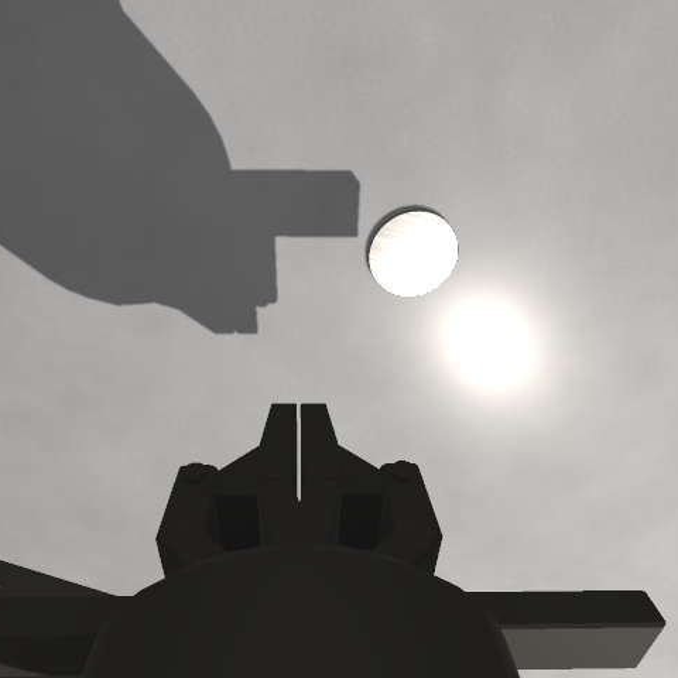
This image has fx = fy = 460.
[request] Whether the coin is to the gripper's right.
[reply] yes
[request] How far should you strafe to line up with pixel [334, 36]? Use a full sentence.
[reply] The left-right offset of pixel [334, 36] with respect to the end effector is 9 millimeters to the right.
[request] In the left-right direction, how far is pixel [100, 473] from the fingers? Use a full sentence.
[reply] Centering the tool tip on pixel [100, 473] calls for a sideways translation of 76 millimeters to the left.
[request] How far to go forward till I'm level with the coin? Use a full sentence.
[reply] Only counting the approach direction, the coin is forward of the fingertip plane by 36 millimeters.
